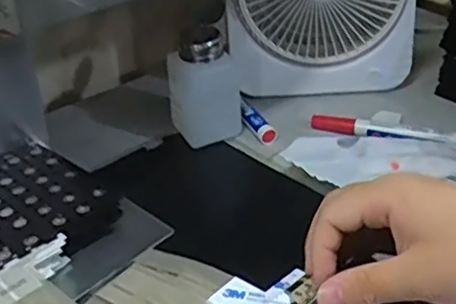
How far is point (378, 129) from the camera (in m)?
0.563
